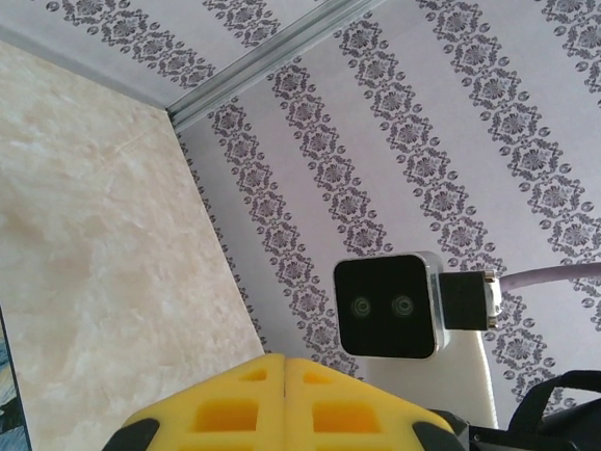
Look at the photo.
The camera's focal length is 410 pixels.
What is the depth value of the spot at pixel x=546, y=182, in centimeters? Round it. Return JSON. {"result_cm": 60}
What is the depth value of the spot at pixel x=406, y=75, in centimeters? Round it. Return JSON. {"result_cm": 66}
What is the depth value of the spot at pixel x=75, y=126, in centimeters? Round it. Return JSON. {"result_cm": 47}
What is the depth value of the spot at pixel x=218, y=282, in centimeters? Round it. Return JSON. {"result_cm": 60}
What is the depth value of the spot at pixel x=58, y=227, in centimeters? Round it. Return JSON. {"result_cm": 38}
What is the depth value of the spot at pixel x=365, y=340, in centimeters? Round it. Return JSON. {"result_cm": 17}
